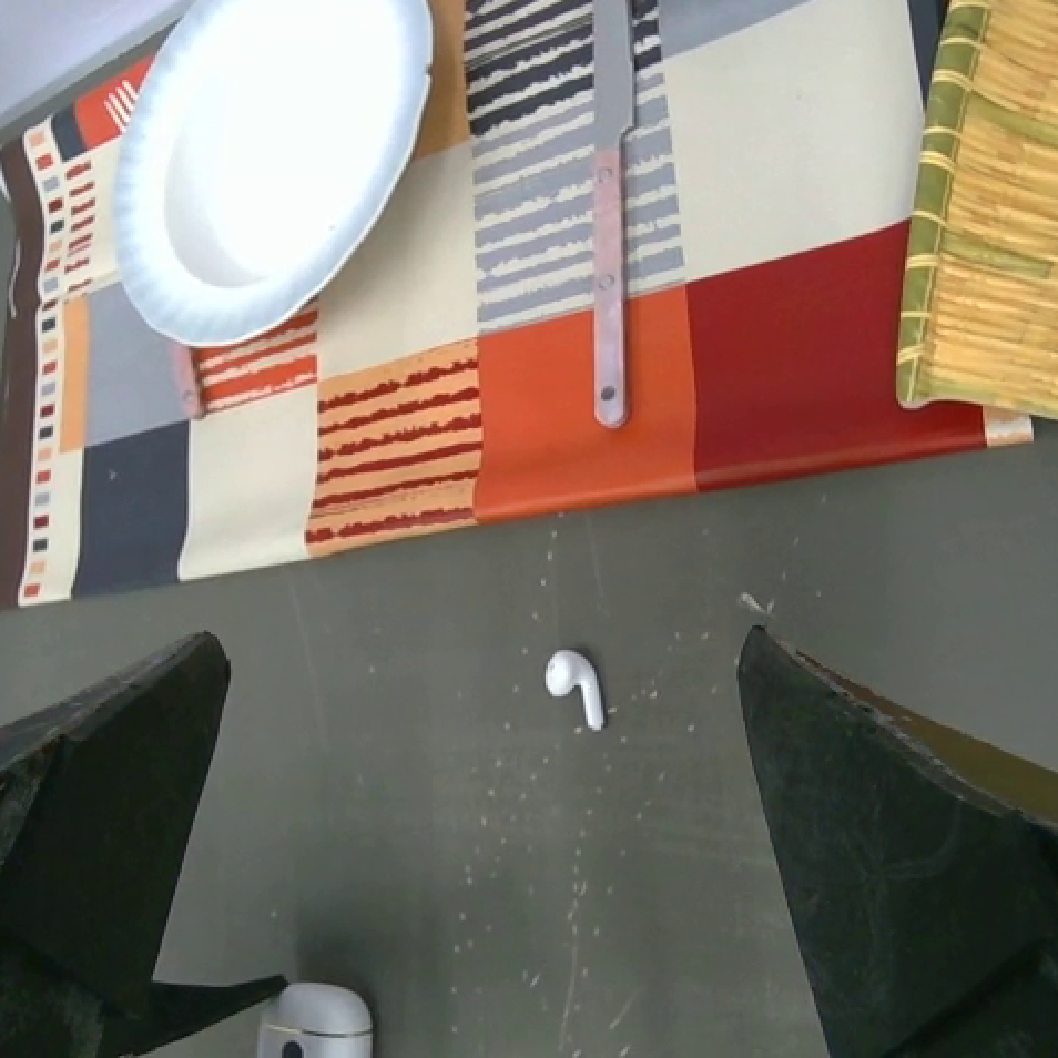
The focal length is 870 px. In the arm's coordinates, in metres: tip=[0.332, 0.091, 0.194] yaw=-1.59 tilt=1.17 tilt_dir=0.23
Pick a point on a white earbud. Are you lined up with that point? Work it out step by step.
White earbud: pixel (571, 670)
Going straight down, the gripper lands at: (749, 693)
Gap right in the image ≈ -0.063 m
Gap up in the image ≈ 0.010 m
Image right, in the arm's axes = (cos(yaw), sin(yaw)) = (cos(-1.59), sin(-1.59)) = (-0.019, -1.000)
Image up, in the arm's axes = (-sin(yaw), cos(yaw)) = (1.000, -0.019)
Move = gap right * image right + gap up * image up = -0.063 * (-0.019, -1.000) + 0.010 * (1.000, -0.019) = (0.011, 0.063) m
Goal = tip + move = (0.332, 0.091) + (0.011, 0.063) = (0.343, 0.154) m
Distance to move = sqrt(0.011^2 + 0.063^2) = 0.064 m
Lined up (within 0.02 m)? 0.064 >= 0.02, so no
